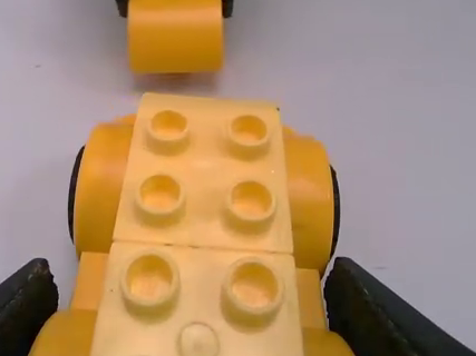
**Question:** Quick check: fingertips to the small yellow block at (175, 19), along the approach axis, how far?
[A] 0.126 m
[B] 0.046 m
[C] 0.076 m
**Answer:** [C]

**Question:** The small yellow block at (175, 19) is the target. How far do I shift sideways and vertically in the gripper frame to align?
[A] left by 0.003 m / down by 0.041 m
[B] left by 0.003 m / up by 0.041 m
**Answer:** [B]

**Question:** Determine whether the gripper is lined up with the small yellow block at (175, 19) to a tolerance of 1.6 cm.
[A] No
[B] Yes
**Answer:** [A]

